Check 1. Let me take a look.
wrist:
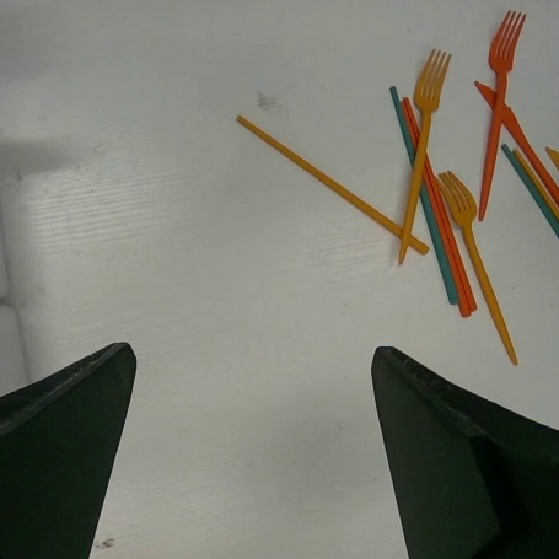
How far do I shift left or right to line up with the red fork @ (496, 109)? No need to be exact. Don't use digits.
Right: one hundred ninety-eight millimetres
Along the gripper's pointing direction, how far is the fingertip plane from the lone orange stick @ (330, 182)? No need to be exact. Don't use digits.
Two hundred thirty-two millimetres
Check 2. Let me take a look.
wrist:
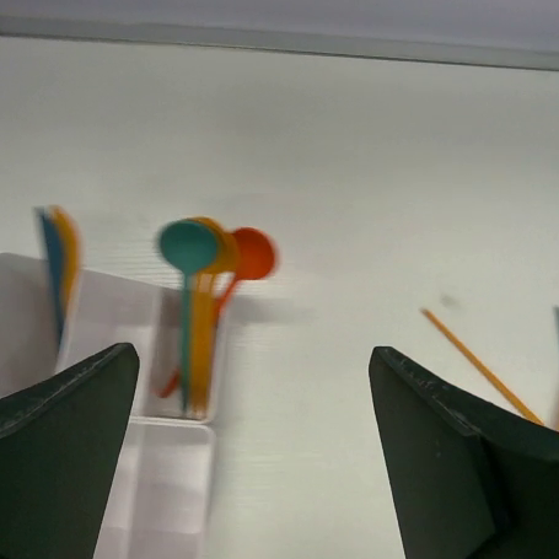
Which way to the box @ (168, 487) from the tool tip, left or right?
Left
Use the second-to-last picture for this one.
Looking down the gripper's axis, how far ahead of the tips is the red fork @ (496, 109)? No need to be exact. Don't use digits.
Three hundred five millimetres
